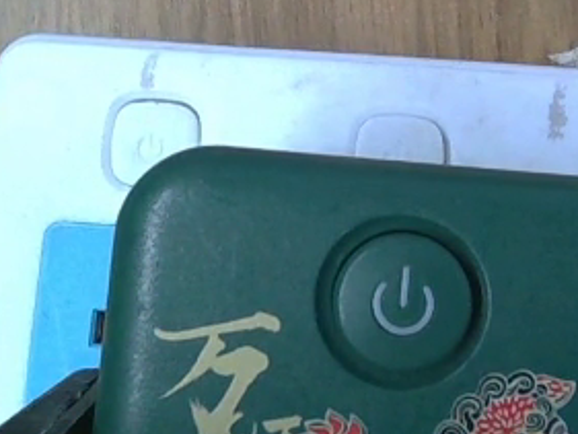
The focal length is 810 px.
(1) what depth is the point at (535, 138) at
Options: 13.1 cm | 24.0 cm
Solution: 13.1 cm
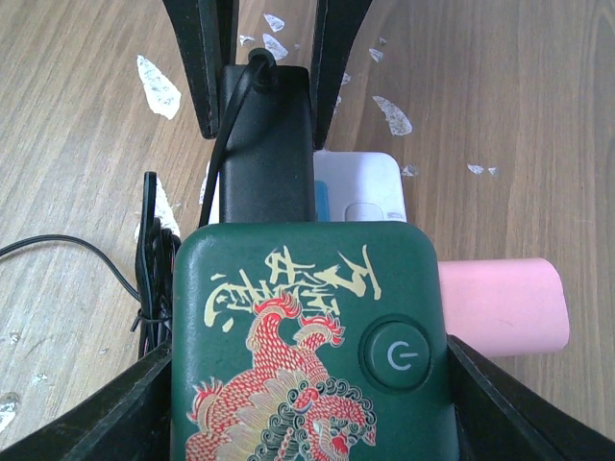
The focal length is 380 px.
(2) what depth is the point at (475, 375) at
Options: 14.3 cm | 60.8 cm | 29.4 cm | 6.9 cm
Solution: 6.9 cm
